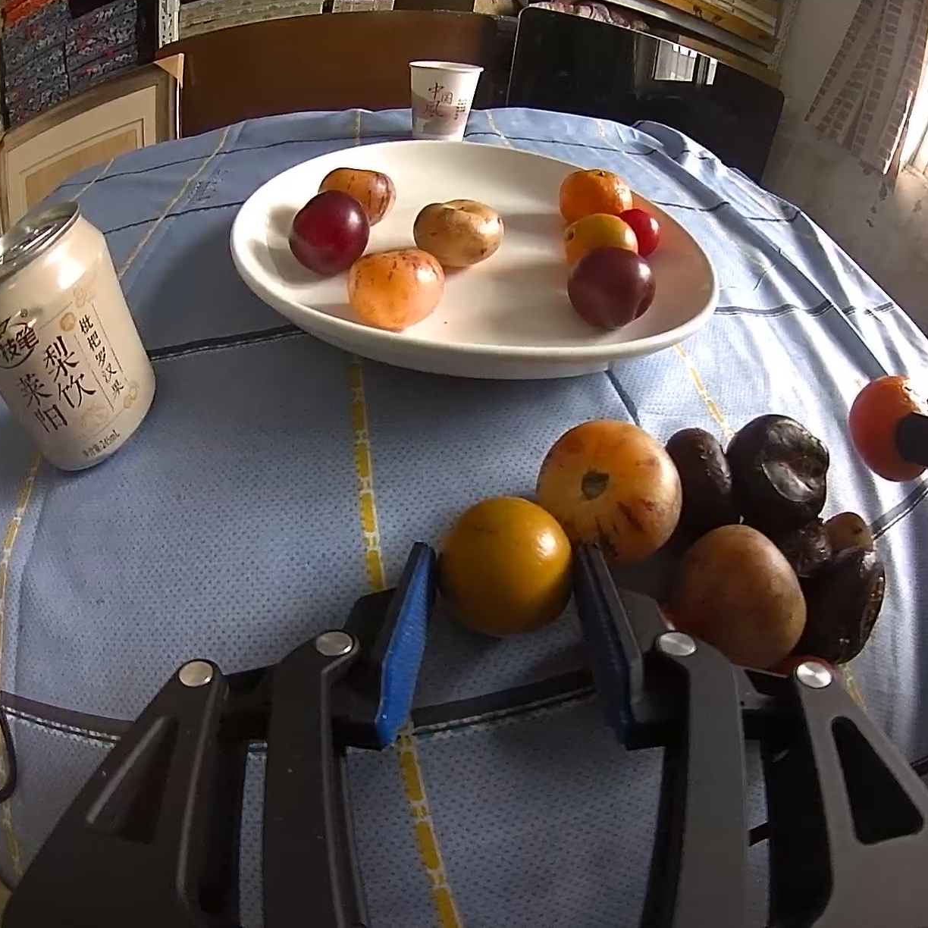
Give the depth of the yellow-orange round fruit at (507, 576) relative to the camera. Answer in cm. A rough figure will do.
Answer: around 11 cm
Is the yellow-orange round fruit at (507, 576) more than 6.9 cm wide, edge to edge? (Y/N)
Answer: N
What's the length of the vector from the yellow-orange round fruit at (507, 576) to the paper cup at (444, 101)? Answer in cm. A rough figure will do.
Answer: around 44 cm
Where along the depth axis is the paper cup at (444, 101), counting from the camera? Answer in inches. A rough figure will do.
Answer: around 14 in
